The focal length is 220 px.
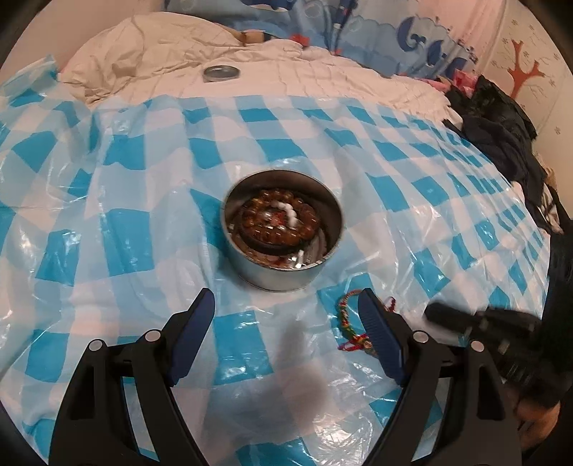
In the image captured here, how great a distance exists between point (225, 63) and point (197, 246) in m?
0.597

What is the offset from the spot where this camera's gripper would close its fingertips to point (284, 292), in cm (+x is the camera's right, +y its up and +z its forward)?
(0.0, -1.3, 4.4)

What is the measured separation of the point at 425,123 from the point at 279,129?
44.0 centimetres

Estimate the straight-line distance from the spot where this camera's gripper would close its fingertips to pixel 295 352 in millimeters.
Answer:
54

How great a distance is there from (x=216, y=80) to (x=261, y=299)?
0.496 m

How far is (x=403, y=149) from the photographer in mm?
345

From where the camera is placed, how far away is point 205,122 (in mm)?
263

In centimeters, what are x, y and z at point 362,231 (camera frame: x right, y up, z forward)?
(7.6, 0.2, 20.6)

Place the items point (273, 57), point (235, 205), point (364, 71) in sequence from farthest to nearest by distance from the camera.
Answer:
point (364, 71)
point (273, 57)
point (235, 205)

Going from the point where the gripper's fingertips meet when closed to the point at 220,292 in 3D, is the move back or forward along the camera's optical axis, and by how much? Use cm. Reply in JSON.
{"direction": "forward", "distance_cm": 3.0}

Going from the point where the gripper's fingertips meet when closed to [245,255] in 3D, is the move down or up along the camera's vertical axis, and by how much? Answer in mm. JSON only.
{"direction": "up", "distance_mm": 21}

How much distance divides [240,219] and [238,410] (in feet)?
0.468

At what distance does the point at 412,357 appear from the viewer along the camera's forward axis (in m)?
0.062

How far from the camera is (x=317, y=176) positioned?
0.800ft

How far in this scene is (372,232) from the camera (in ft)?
0.665

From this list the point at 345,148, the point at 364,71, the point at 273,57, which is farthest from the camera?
the point at 364,71

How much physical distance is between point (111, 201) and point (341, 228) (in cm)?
19.2

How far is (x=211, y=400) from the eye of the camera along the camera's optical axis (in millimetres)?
106

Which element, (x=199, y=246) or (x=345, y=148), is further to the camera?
(x=345, y=148)

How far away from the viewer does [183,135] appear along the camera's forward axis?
0.665 ft

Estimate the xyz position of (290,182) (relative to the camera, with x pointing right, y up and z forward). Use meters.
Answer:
(0.005, 0.046, 0.195)

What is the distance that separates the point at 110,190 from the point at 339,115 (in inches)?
14.70

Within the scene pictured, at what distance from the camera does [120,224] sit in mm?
144

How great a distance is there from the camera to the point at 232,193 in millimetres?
170

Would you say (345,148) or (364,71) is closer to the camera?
(345,148)

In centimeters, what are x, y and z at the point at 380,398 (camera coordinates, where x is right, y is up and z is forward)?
(7.1, -12.3, 12.0)
